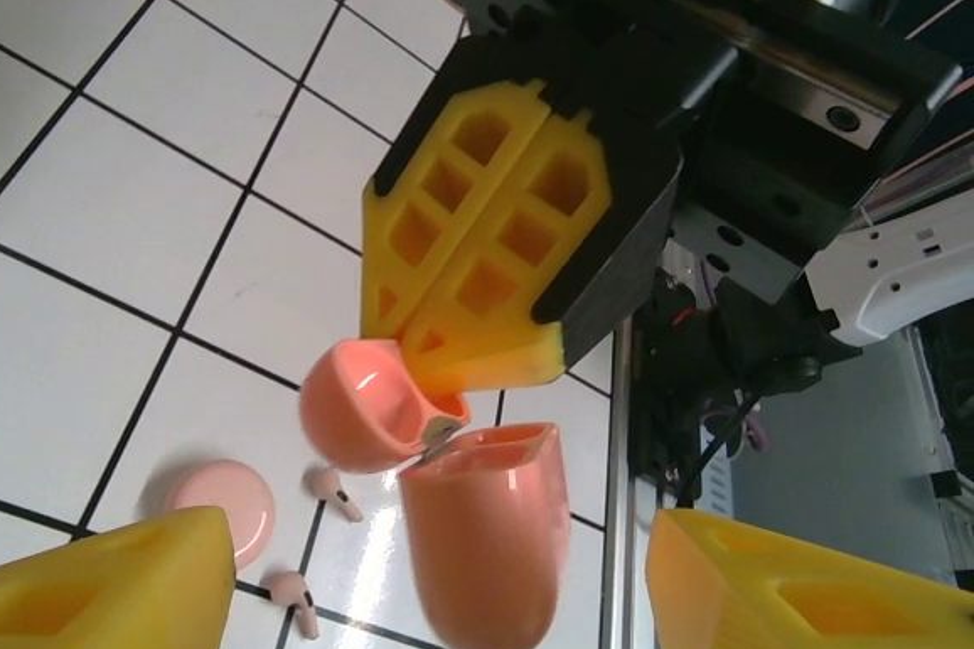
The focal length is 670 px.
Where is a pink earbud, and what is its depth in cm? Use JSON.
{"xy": [287, 587], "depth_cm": 30.4}
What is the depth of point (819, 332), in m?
0.417
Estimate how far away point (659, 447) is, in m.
0.497
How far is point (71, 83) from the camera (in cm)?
35.0
